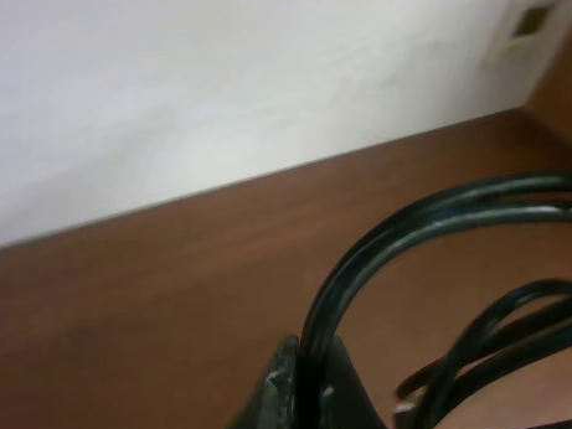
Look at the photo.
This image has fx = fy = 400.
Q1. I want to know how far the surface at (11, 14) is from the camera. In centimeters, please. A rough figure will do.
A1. About 37cm

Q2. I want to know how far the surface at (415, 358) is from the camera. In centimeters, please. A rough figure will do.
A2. About 48cm

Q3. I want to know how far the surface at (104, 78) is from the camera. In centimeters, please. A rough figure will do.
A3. About 45cm

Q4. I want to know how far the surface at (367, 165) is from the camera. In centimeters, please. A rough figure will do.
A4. About 71cm

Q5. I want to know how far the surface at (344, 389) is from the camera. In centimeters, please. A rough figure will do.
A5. About 7cm

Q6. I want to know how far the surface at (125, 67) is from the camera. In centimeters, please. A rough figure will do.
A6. About 45cm

